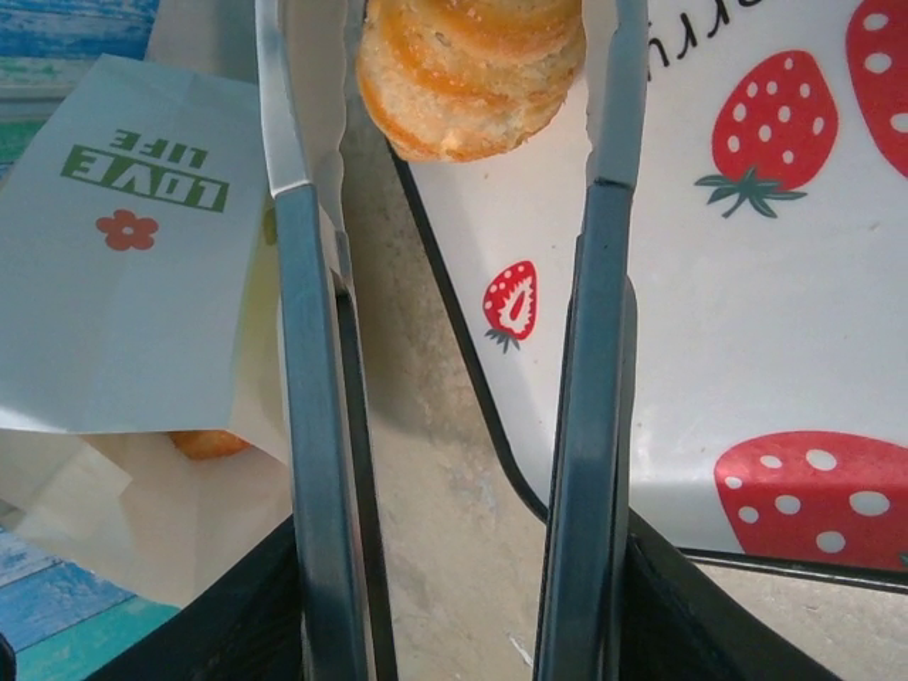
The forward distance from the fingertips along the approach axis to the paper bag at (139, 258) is 6 in.
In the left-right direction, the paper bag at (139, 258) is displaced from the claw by 6 in to the left.
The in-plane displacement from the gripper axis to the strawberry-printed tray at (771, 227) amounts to 3 in to the right and 1 in up.
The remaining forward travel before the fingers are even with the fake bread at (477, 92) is 4 in.
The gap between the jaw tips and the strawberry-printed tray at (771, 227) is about 5 in.
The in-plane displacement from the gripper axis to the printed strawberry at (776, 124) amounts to 3 in to the right and 2 in up.
